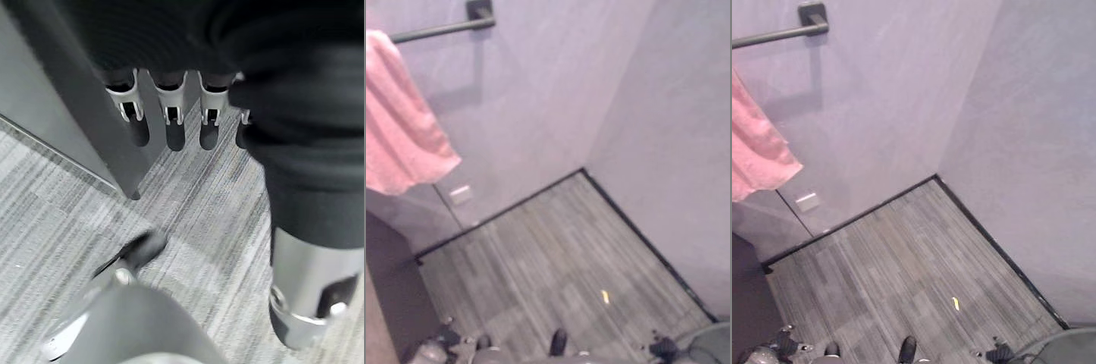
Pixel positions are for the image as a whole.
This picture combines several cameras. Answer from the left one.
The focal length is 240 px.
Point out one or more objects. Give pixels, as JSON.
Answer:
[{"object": "dark grey cabinet panel", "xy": [65, 91]}, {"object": "grey striped carpet floor", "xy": [25, 226]}]

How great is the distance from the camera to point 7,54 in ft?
0.688

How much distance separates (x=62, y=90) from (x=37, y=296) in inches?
22.21

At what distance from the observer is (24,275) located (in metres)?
0.604

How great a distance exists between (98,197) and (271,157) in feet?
2.117

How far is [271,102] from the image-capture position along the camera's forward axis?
0.204 ft

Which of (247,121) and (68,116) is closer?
(247,121)

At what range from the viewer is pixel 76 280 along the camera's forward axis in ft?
1.976

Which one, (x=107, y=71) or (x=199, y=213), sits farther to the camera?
(x=199, y=213)

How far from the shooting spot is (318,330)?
0.097 metres

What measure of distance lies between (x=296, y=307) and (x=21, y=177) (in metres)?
0.742

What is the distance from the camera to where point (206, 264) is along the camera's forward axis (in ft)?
1.983

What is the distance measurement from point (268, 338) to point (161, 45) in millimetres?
702

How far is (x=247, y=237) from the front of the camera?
2.064ft

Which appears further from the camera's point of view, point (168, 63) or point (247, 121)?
point (247, 121)

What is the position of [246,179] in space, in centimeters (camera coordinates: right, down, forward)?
(18.5, -0.5, 66.9)

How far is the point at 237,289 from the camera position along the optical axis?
0.594 meters

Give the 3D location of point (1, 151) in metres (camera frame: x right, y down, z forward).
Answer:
(-0.473, -0.079, 0.685)
